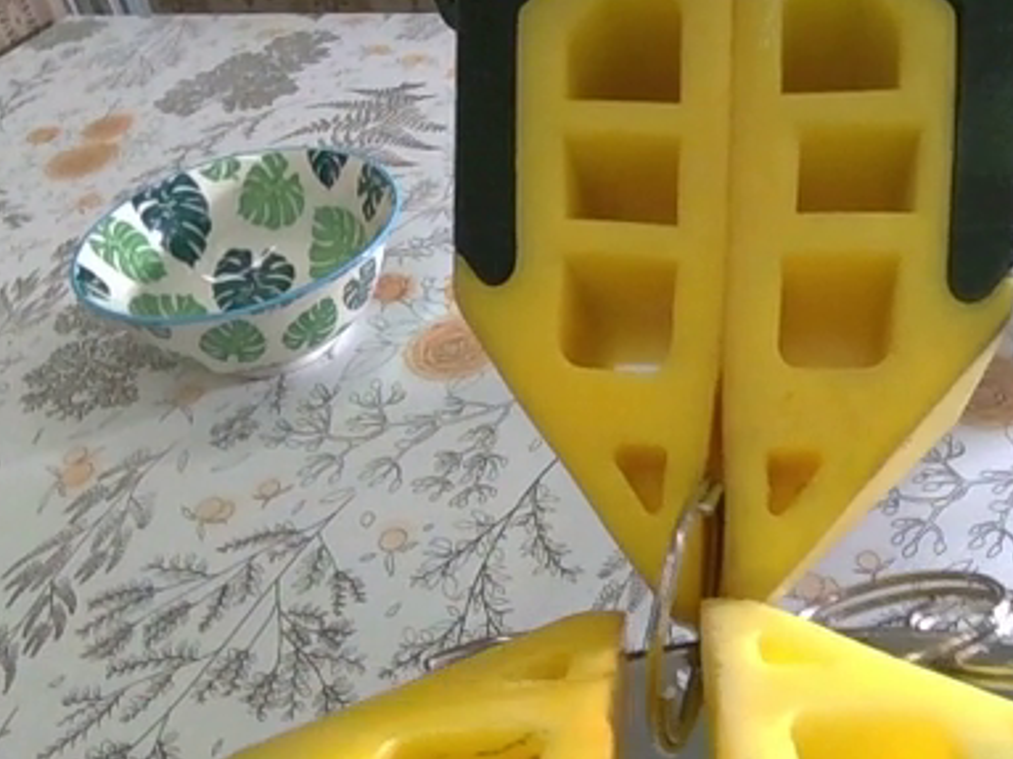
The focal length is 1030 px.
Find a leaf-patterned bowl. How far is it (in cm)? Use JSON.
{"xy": [244, 257], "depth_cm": 44.3}
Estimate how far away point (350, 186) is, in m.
0.434
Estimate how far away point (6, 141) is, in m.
0.607
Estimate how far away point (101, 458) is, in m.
0.375
